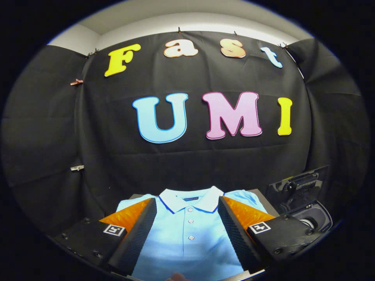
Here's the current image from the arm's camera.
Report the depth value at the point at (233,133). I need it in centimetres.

72.7 centimetres

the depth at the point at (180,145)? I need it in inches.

29.3 inches

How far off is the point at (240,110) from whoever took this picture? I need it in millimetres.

707 millimetres

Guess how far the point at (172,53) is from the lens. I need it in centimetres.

64.8 centimetres

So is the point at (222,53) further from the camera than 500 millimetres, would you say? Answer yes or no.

yes

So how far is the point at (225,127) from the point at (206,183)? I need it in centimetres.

42.5 centimetres

